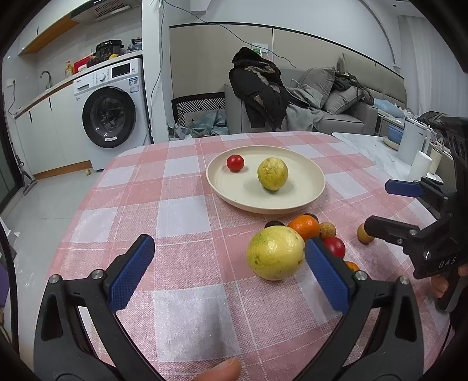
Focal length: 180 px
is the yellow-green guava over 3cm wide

yes

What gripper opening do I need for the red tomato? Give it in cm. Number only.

3.6

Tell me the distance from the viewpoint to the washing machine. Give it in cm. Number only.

124.5

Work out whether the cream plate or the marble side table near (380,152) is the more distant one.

marble side table

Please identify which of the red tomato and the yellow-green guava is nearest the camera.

yellow-green guava

